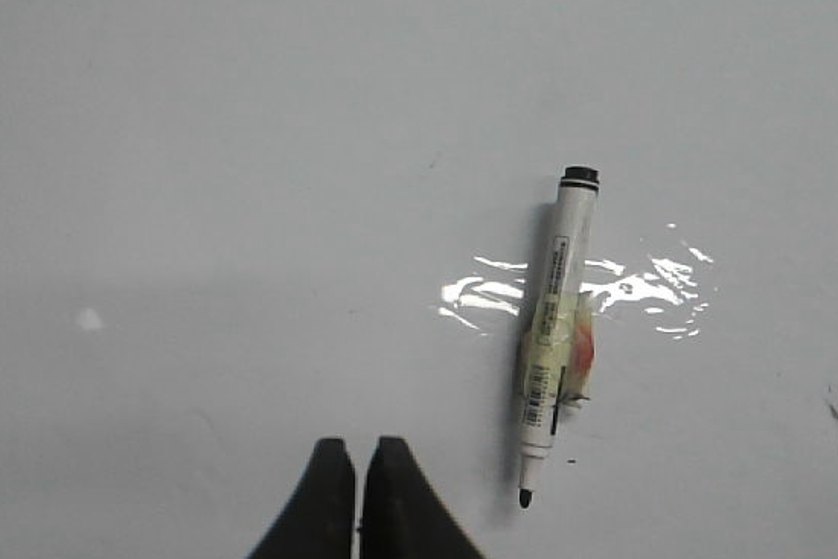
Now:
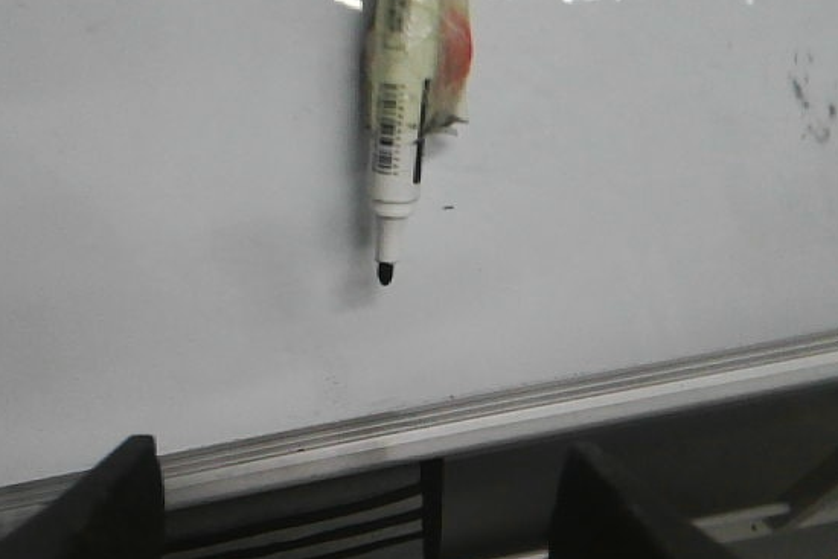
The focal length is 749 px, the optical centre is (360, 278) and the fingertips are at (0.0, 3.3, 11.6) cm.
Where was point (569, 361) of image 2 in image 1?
out of view
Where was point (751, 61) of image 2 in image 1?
[796, 387]
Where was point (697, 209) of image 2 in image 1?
[760, 493]
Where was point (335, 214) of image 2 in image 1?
[490, 453]
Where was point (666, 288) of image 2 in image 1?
[739, 555]
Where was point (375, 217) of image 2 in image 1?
[521, 456]
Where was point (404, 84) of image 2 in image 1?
[548, 367]
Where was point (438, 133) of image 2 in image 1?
[567, 405]
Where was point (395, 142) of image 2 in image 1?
[540, 404]
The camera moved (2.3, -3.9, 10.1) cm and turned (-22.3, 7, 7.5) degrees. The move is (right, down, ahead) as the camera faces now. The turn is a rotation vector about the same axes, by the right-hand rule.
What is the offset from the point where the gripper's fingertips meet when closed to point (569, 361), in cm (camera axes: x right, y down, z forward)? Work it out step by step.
In image 1: out of view, so can't triangulate
Estimated depth ≈ 25.5 cm
Right of the camera = (x - centre x) × depth / focal length = (569 - 360) × 25.5 / 749 = 7.1 cm
Down from the camera = (y - centre y) × depth / focal length = (361 - 278) × 25.5 / 749 = 2.8 cm
From the fingertips = (right, down, depth) - fingertips = (7.1, 2.8, 25.5) - (0.0, 3.3, 11.6) = (7.1, -0.5, 13.9) cm
Would the fingertips close on that exact spot? no
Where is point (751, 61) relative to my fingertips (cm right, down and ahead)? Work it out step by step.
In image 1: (796, 387)
Lens distortion: small
Without the rotation = (796, 387) rotated by (22.3, -7, -7.5) degrees = (684, 42)
Shift in x = 684 - 751 = -67 px
Pixels from centre = 684 - 360 = 324 px
Depth = (focal length × move right - pixels from centre × move ahead) / shift = (749 × 2.3 - 324 × 10.1) / (-67) = (1722.7 - 3272.4) / (-67) = -1549.7 / (-67) = 23.1 cm
Right of the camera ≈ 11.9 cm
Down from the camera ≈ -6.6 cm
From the fingertips = (right, down, depth) - fingertips = (11.9, -6.6, 23.1) - (0.0, 3.3, 11.6) = (11.9, -9.9, 11.5) cm
Would the fingertips close on that exact spot? no
